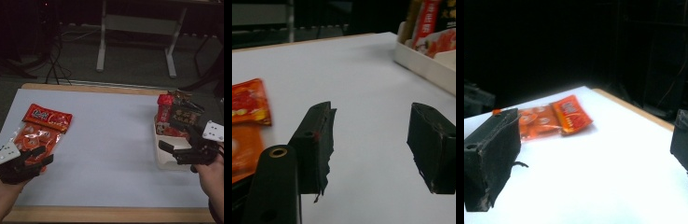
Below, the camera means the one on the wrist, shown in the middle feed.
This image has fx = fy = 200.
Input: Guess how far the spot at (436, 160) is from the lens. Measure in centimeters.
Output: 7.6 centimetres
Input: is the spot at (420, 161) further away than 6 centimetres from cam
Write 1 for yes and 0 for no.
Output: 1
Input: Looking at this photo, what's the depth of the spot at (278, 71), in centimeters?
Output: 38.5 centimetres
Input: is the camera less than 20 centimetres away from the spot at (439, 39)
Write 1 for yes and 0 for no.
Output: 0
Input: Which is nearest the camera out of the spot at (282, 74) and the spot at (354, 146)?
Output: the spot at (354, 146)
Input: depth from camera for the spot at (318, 181)
Measure in centimeters.
Output: 7.9 centimetres
Input: Find the real distance, not the image one, between the spot at (318, 181) and the spot at (439, 39). Measure in centimeters.
Output: 47.1 centimetres
